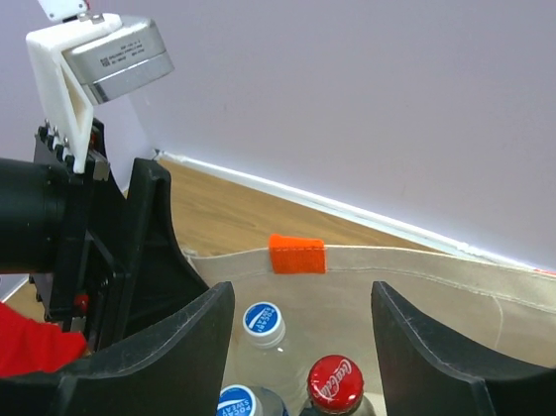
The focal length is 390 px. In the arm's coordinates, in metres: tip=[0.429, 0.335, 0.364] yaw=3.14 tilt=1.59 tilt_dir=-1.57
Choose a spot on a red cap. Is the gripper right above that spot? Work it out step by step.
Red cap: pixel (335, 380)
Spot straight below the gripper: (310, 358)
Gap right in the image ≈ 0.012 m
Gap up in the image ≈ -0.012 m
Image right, in the arm's axes = (cos(yaw), sin(yaw)) = (cos(3.14), sin(3.14)) = (-1.000, 0.002)
Image up, in the arm's axes = (-sin(yaw), cos(yaw)) = (-0.002, -1.000)
Move = gap right × image right + gap up × image up = 0.012 × (-1.000, 0.002) + (-0.012) × (-0.002, -1.000) = (-0.012, 0.012) m
New position = tip + move = (0.429, 0.335) + (-0.012, 0.012) = (0.417, 0.347) m
Length of the move = √((-0.012)² + 0.012²) = 0.017 m
Lined up (within 0.02 m)? 0.017 < 0.02, so yes
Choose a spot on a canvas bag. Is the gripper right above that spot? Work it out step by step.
Canvas bag: pixel (537, 317)
Spot straight below the gripper: (310, 358)
Gap right in the image ≈ 0.154 m
Gap up in the image ≈ 0.052 m
Image right, in the arm's axes = (cos(yaw), sin(yaw)) = (cos(3.14), sin(3.14)) = (-1.000, 0.002)
Image up, in the arm's axes = (-sin(yaw), cos(yaw)) = (-0.002, -1.000)
Move = gap right × image right + gap up × image up = 0.154 × (-1.000, 0.002) + 0.052 × (-0.002, -1.000) = (-0.154, -0.052) m
New position = tip + move = (0.429, 0.335) + (-0.154, -0.052) = (0.275, 0.283) m
Length of the move = √((-0.154)² + (-0.052)²) = 0.163 m
Lined up (within 0.02 m)? 0.163 ≥ 0.02, so no
